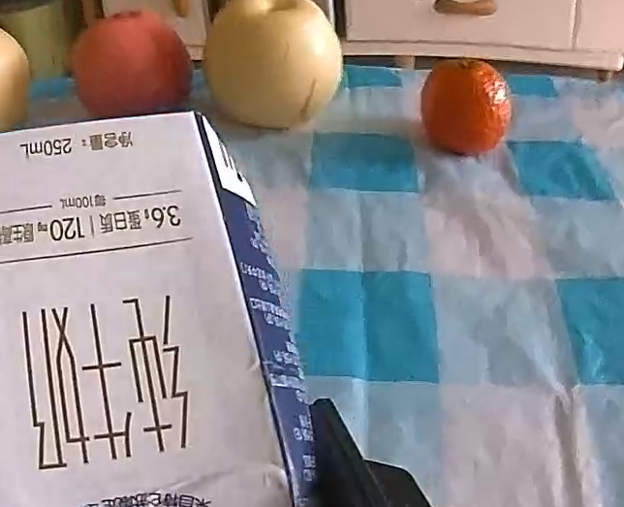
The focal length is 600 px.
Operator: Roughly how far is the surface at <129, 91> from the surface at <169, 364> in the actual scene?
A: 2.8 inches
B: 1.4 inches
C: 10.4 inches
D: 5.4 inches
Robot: C
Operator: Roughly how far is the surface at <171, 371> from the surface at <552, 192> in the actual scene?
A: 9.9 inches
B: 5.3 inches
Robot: A
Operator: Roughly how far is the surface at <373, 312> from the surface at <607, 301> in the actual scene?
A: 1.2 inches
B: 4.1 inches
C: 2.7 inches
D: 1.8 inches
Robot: B
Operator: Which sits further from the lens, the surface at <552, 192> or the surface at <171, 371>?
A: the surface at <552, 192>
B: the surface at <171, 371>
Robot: A
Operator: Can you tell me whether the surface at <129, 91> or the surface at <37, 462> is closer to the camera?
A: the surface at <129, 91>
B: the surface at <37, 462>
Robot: B
